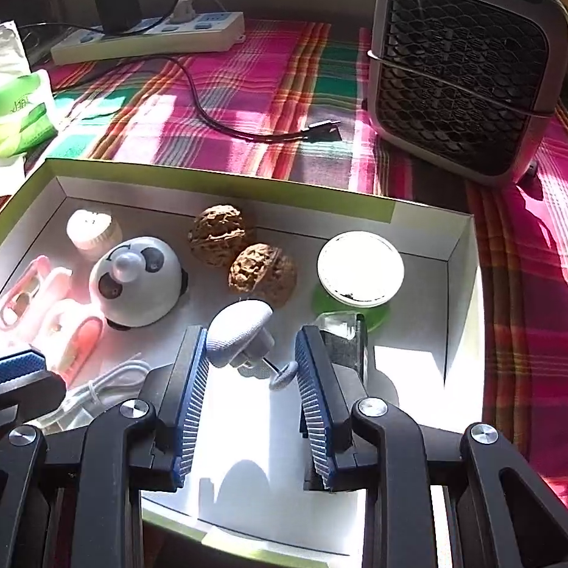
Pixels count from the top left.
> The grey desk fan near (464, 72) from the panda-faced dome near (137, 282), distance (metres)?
0.200
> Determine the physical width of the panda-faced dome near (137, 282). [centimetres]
4.3
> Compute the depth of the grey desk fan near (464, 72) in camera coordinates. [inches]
6.4
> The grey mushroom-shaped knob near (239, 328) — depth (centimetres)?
11.0
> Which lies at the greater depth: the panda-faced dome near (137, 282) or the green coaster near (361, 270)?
panda-faced dome
